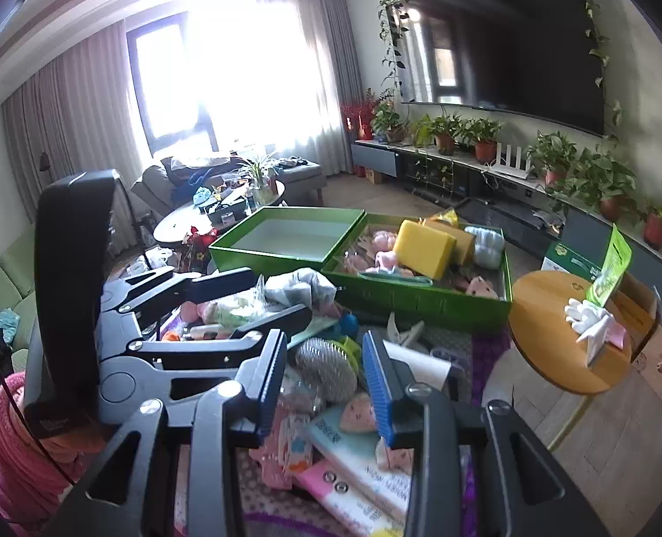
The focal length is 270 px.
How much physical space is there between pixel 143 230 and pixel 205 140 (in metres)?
1.05

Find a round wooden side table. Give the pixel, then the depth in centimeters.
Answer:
(545, 330), 42.3 centimeters

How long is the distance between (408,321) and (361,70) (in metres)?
2.79

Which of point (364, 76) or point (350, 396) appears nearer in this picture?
point (350, 396)

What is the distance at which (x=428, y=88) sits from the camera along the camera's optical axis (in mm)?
1618

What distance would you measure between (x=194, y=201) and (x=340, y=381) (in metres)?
1.55

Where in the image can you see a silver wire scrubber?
[327, 370]

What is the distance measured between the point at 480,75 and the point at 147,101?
107.49 inches

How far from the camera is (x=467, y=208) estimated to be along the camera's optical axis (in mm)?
1475

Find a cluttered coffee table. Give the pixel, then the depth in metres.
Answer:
[219,207], 1.110 metres

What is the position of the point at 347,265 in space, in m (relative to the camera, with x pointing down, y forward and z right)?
(-0.005, 0.424, 0.027)

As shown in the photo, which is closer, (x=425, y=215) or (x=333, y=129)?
(x=425, y=215)

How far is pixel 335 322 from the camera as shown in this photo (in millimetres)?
319

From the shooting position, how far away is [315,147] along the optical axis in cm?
259.5

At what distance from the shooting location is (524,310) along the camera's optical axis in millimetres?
482

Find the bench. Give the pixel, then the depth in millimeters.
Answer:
[483,348], 309 millimeters

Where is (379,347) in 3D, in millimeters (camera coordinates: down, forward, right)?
(31, 102, 19)

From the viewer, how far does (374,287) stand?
368 millimetres

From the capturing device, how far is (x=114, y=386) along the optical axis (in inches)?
2.87

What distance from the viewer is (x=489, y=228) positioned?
437 mm

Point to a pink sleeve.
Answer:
[3,445]

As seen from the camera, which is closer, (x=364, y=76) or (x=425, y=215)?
(x=425, y=215)

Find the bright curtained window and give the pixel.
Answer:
(236,66)
